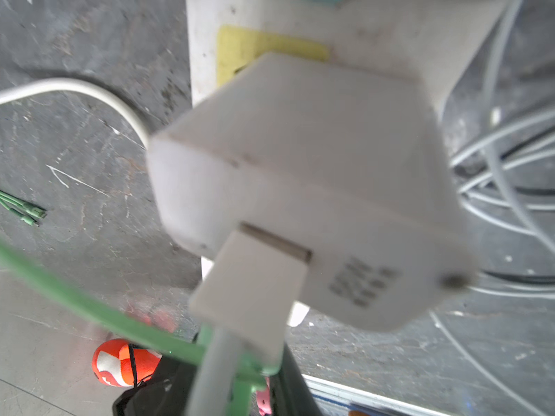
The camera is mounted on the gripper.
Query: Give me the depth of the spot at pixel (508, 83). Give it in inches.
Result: 3.5 in from the camera.
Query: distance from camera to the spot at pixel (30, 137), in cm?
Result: It's about 16.8 cm away.
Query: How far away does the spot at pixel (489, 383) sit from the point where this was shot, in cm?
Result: 20.3 cm or so.
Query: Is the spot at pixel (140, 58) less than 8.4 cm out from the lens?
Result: No
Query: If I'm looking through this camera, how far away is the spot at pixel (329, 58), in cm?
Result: Approximately 9.2 cm.
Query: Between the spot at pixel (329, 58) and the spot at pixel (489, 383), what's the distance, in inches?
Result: It's about 9.9 in.
